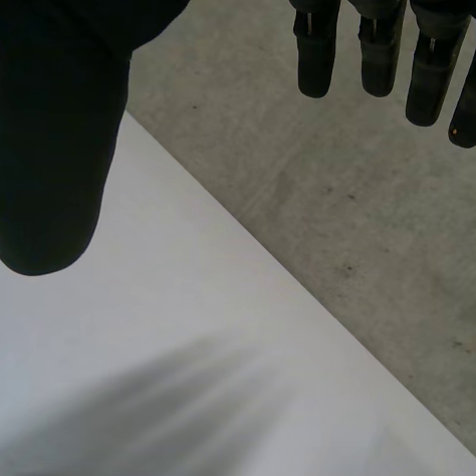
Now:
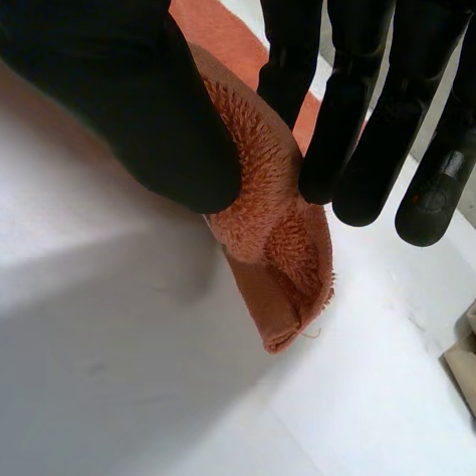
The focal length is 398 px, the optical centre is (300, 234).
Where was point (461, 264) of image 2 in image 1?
[413, 462]
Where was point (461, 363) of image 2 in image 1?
out of view
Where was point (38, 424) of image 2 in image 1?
out of view
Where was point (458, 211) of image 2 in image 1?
[399, 382]
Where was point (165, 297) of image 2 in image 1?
out of view
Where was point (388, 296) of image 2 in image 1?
out of view
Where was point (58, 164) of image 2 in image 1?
out of view
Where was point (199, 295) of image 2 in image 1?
out of view
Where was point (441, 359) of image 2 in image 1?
out of view
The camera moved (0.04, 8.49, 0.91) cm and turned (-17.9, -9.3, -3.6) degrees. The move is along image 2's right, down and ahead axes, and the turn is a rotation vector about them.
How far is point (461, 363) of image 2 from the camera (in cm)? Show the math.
In image 1: out of view, so can't triangulate
Depth by eye ≈ 27.9 cm
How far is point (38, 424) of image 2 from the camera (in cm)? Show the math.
In image 1: out of view, so can't triangulate
Depth by eye ≈ 11.3 cm
